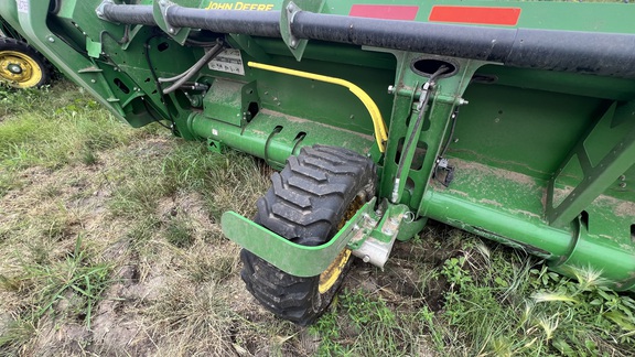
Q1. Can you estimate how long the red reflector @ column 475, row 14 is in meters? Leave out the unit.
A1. 0.285

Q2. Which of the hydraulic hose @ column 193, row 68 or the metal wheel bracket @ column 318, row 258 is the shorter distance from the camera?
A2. metal wheel bracket

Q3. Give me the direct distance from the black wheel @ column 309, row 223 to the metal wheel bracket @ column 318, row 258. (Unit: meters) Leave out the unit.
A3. 0.143

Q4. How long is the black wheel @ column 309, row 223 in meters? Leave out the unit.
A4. 0.571

